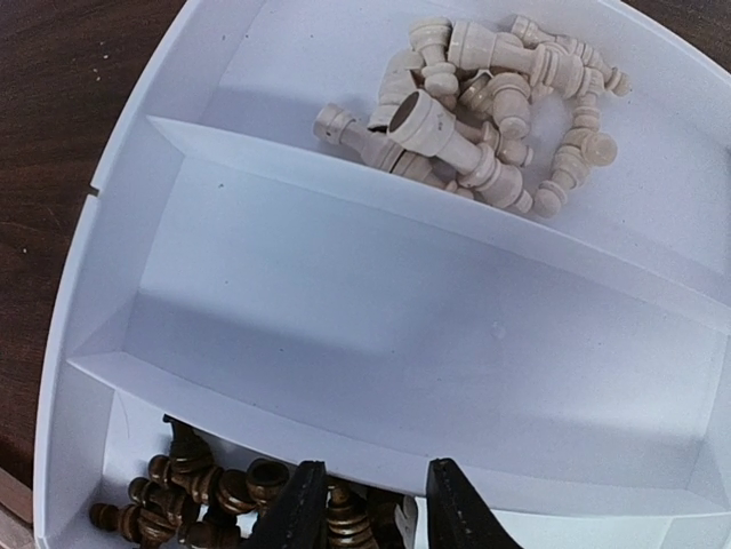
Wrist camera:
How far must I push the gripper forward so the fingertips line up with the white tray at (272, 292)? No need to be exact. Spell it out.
Five centimetres
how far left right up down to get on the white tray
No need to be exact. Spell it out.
Three centimetres to the left, three centimetres up
